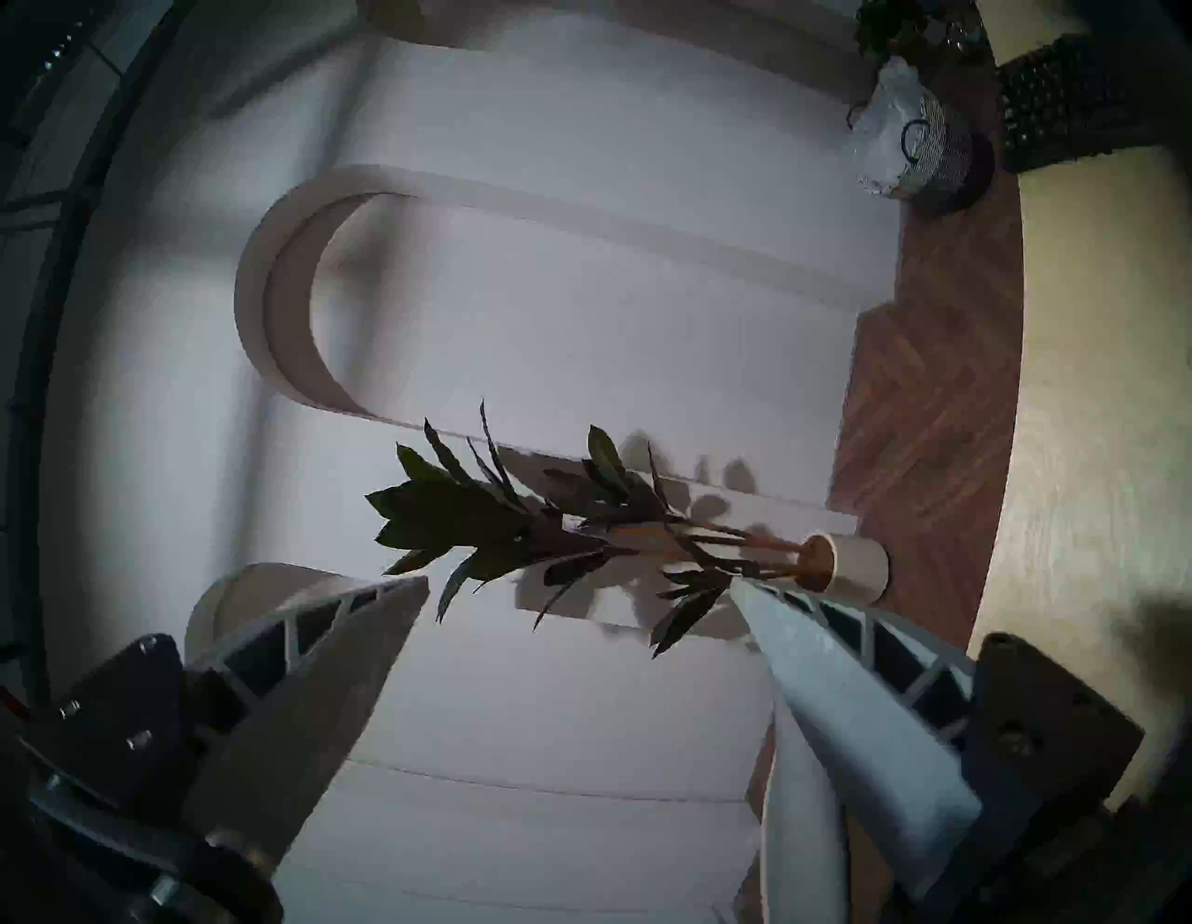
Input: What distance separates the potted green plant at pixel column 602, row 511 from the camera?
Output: 51.6 inches
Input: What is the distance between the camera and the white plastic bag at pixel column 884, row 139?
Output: 43.8 inches
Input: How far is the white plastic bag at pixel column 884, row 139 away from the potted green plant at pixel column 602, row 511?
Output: 54.0 inches
